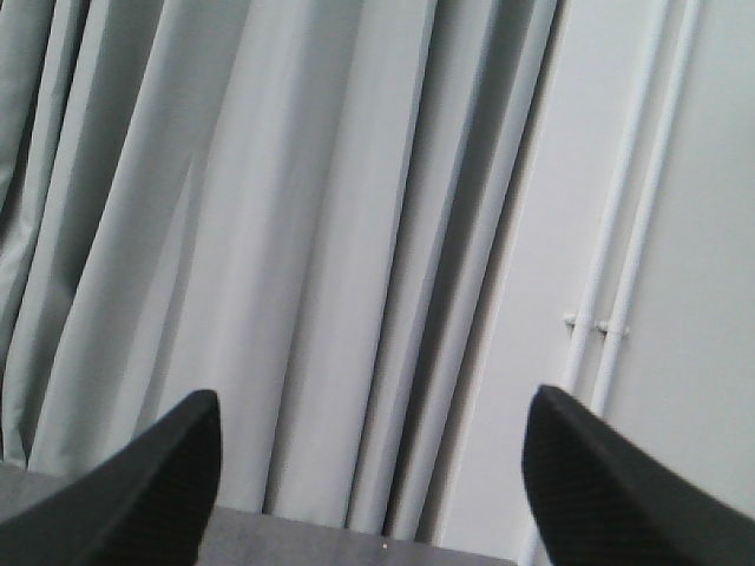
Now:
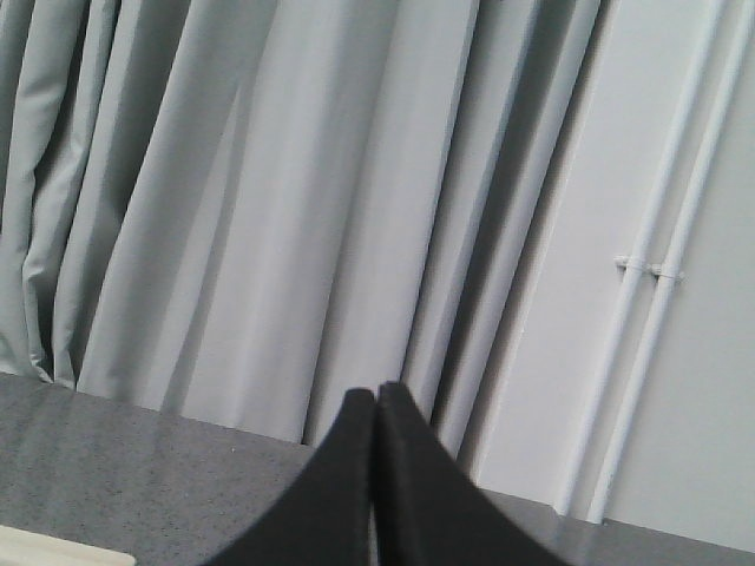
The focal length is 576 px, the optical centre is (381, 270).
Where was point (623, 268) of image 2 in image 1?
[571, 325]
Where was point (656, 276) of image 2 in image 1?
[604, 332]
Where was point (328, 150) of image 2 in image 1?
[283, 218]
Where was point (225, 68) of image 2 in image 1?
[179, 140]
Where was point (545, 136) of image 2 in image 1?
[493, 200]
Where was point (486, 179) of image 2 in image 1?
[438, 243]
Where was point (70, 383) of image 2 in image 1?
[20, 463]
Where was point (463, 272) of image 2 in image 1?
[419, 333]
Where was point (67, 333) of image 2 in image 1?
[17, 412]
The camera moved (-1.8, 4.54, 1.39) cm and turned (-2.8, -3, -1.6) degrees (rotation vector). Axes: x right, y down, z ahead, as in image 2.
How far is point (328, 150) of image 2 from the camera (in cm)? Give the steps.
Match in image 1: (283, 218)
Lens distortion: small
Corrected for the turn = (283, 218) rotated by (2.8, 3, 1.6) degrees = (315, 188)
Shift in y = 188 - 150 = 38 px
Pixels from centre = 188 - 270 = -82 px
Depth = (focal length * move down - pixels from centre * move ahead) / shift = (576 * 4.54 - (-82) * 1.39) / 38 = (2615.04 - (-113.98)) / 38 = 2729.02 / 38 = 71.8 cm
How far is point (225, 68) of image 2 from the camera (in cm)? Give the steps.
Match in image 1: (179, 140)
Lens distortion: small
Corrected for the turn = (179, 140) rotated by (2.8, 3, 1.6) degrees = (214, 107)
Shift in y = 107 - 68 = 39 px
Pixels from centre = 107 - 270 = -163 px
Depth = (focal length * move down - pixels from centre * move ahead) / shift = (576 * 4.54 - (-163) * 1.39) / 39 = (2615.04 - (-226.57)) / 39 = 2841.61 / 39 = 72.9 cm
